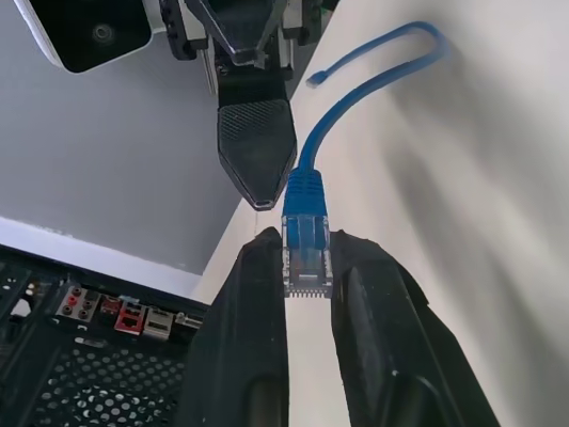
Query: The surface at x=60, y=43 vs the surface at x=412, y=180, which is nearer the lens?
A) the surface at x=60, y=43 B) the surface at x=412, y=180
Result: A) the surface at x=60, y=43
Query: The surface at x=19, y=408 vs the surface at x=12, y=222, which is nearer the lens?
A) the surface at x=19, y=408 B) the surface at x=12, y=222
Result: A) the surface at x=19, y=408
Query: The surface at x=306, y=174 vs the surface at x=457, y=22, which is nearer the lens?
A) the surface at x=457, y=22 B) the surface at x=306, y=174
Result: B) the surface at x=306, y=174
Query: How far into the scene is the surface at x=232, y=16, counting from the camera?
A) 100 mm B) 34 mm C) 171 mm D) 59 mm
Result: A) 100 mm
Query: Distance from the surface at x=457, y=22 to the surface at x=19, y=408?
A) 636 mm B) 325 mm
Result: B) 325 mm
